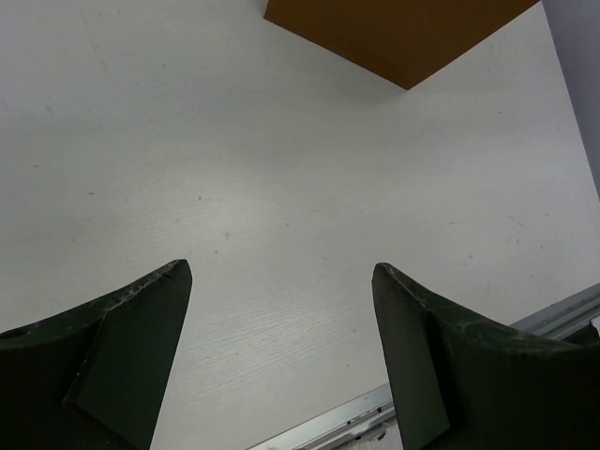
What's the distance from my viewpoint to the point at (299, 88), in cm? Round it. The depth is 42 centimetres.
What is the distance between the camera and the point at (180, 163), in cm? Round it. 36 centimetres or so.
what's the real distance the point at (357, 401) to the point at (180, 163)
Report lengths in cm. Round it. I get 31 centimetres.
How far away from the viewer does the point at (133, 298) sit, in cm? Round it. Roughly 10 centimetres.
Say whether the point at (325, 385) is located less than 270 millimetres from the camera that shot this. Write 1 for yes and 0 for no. 0
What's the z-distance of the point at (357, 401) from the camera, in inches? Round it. Roughly 16 inches from the viewpoint.
